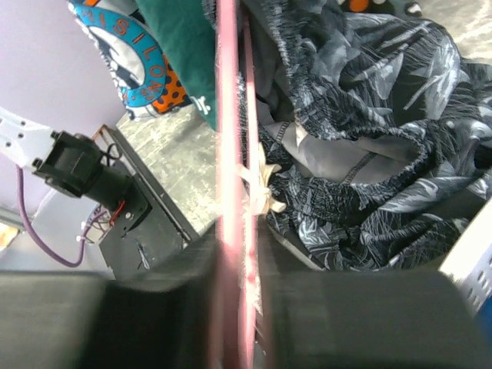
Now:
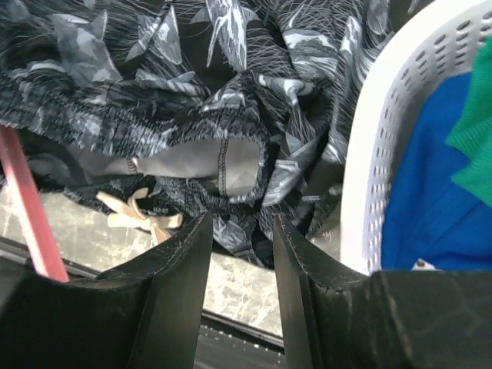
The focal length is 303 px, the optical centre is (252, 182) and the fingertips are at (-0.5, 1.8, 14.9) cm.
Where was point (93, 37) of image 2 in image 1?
[345, 55]
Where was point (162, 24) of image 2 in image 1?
[388, 65]
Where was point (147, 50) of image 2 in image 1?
[367, 79]
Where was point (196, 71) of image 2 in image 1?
[393, 110]
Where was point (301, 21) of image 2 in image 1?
out of view
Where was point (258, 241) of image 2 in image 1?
[346, 246]
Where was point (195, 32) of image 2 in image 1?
[409, 81]
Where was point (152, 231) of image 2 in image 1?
[263, 199]
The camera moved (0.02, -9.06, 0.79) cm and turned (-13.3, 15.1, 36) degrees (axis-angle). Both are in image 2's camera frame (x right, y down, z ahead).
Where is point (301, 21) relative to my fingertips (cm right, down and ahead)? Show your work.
Match in image 1: out of view, so can't triangulate
Depth ≈ 23.2 cm
Right of the camera ≈ 3.8 cm
Down from the camera ≈ -12.5 cm
Offset = (right, down, depth) - fingertips = (3.8, -12.5, 23.2) - (-0.5, 1.8, 14.9) = (4.3, -14.3, 8.3) cm
Between the fingers? no
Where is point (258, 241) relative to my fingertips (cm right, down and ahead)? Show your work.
Match in image 1: (346, 246)
Lens distortion: small
Without the rotation = (346, 246) rotated by (13.3, -15.1, -36) degrees = (265, 137)
Parallax in y = 137 - 241 = -104 px
Pixels from centre = 137 - 182 = -45 px
Depth = (focal length * move down - pixels from centre * move ahead) / parallax = (303 * (-9.06) - (-45) * 0.79) / (-104) = (-2745.18 - (-35.55)) / (-104) = -2709.63 / (-104) = 26.1 cm
Right of the camera = (x - centre x) * depth / focal length = (258 - 252) * 26.1 / 303 = 0.5 cm
Down from the camera = (y - centre y) * depth / focal length = (241 - 182) * 26.1 / 303 = 5.1 cm
Offset = (right, down, depth) - fingertips = (0.5, 5.1, 26.1) - (-0.5, 1.8, 14.9) = (1.0, 3.3, 11.2) cm
Between the fingers? no
